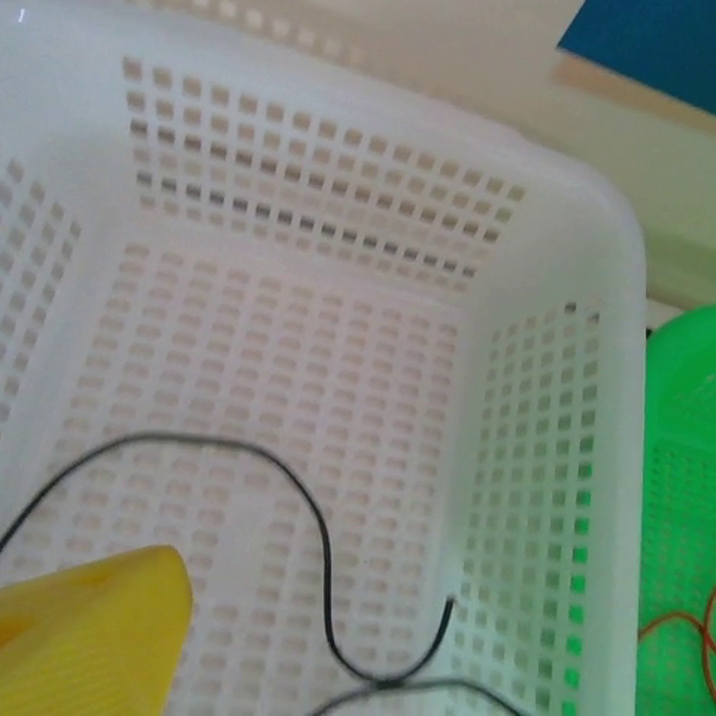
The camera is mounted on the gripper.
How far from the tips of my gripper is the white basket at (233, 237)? 23.5 cm
